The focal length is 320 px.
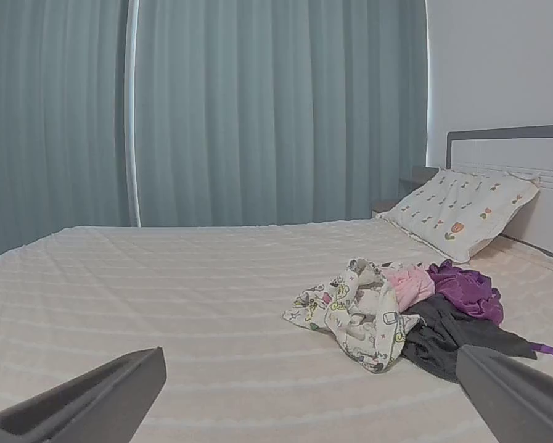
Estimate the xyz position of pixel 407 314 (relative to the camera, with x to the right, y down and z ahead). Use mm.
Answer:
(257, 188, 594)

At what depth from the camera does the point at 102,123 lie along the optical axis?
1.756 metres

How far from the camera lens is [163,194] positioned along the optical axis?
186.8 centimetres

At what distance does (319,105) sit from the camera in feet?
5.798

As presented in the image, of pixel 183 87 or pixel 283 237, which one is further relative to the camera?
pixel 183 87

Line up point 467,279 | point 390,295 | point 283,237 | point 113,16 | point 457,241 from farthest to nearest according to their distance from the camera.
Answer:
point 113,16 → point 283,237 → point 457,241 → point 467,279 → point 390,295

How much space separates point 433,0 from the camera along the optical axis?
4.902 feet

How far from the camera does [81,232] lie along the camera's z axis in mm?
1446

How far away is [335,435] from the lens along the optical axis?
37.9 cm

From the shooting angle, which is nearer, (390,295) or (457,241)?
(390,295)

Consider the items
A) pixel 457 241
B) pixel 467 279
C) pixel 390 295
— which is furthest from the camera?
pixel 457 241

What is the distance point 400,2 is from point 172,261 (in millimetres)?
1926

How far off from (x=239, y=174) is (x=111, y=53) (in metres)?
1.084

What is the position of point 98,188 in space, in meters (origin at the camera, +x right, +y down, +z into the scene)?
(-1.094, -0.188, 1.840)

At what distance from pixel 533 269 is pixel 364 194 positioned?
1.184 metres

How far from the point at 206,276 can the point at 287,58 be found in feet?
4.458

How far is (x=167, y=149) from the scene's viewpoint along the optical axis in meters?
1.807

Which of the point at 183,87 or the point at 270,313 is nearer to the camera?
the point at 270,313

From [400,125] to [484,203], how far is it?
38.87 inches

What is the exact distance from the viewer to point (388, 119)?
180.9cm

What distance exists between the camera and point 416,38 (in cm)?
166.2

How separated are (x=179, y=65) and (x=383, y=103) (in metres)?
1.232

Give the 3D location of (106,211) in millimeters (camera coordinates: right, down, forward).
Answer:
(-1048, -47, 1870)
